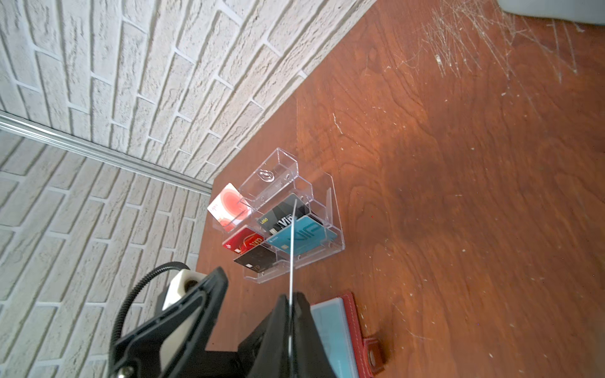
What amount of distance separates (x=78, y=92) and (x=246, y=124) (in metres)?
0.43

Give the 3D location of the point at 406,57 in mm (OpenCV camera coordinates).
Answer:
(150, -153, 272)

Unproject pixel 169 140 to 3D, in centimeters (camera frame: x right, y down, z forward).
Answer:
(-38.6, -13.2, 68.6)

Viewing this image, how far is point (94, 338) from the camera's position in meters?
0.56

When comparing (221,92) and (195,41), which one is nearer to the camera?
(195,41)

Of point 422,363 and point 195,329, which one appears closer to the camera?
point 195,329

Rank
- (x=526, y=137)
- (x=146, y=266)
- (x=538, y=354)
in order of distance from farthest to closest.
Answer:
(x=146, y=266) → (x=526, y=137) → (x=538, y=354)

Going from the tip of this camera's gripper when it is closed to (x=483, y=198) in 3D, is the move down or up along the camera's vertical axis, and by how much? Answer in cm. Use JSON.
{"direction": "up", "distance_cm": 3.9}

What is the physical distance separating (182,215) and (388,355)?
2.635 ft

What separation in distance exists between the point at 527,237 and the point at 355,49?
33.6 cm

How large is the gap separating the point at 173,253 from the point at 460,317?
0.81m

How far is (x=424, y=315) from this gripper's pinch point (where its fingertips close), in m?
0.15

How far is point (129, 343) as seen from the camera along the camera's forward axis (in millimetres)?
120

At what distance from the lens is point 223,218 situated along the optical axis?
1.220 feet

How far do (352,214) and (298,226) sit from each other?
0.07 m

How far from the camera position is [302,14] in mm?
391

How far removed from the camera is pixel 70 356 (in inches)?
20.54

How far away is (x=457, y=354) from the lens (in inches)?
6.06

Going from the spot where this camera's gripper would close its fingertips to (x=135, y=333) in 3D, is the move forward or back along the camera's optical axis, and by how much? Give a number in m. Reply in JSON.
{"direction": "forward", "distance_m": 0.026}

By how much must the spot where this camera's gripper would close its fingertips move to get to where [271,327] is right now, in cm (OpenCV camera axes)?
(-0.5, -0.5, -2.2)

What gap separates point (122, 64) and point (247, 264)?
50.1cm

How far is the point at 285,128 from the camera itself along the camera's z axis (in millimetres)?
487

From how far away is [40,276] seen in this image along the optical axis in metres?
0.54

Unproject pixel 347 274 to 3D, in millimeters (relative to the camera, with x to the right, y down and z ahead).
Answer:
(66, 99, 246)

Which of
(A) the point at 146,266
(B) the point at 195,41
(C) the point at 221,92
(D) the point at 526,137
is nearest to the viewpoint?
(D) the point at 526,137

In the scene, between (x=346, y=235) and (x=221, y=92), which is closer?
(x=346, y=235)

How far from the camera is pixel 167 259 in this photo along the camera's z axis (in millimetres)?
730
